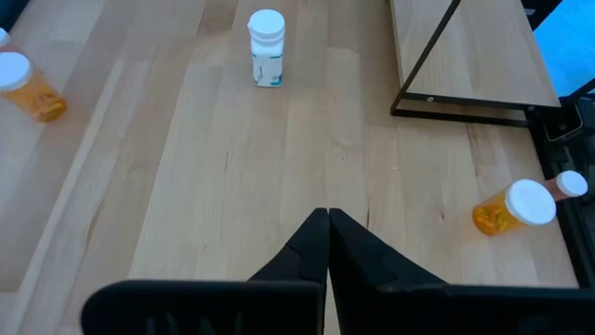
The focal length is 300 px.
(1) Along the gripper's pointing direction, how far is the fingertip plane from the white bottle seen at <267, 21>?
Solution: Approximately 272 mm
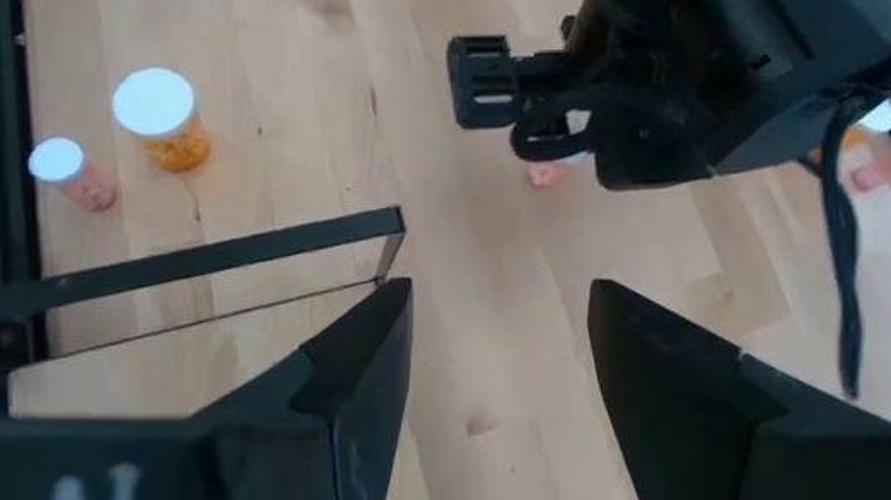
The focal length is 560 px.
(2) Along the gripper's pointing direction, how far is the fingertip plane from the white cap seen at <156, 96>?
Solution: Approximately 241 mm
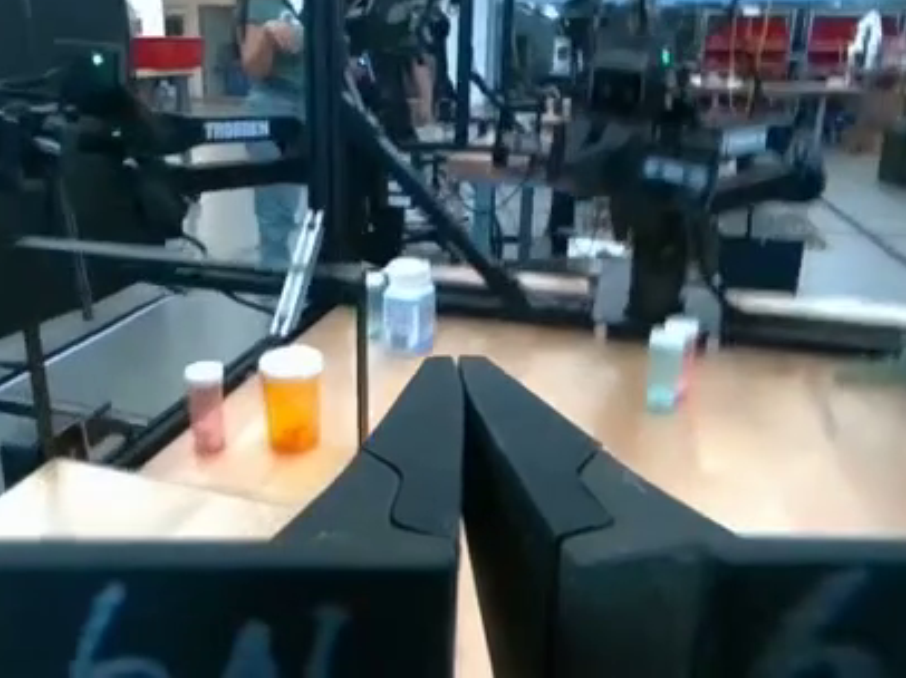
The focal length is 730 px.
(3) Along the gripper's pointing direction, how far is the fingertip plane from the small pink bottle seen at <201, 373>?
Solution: Approximately 370 mm
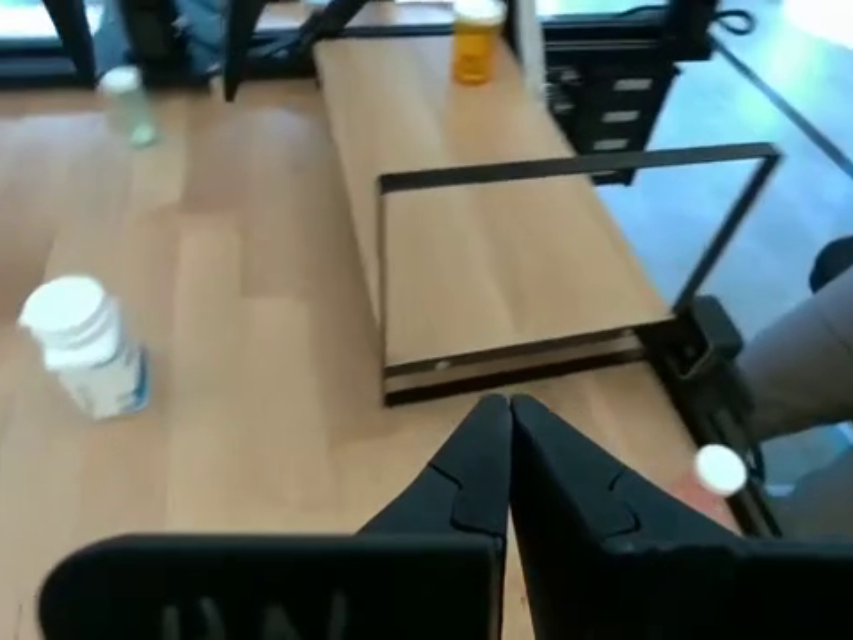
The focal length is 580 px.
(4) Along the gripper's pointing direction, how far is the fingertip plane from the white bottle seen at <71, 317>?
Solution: Approximately 188 mm
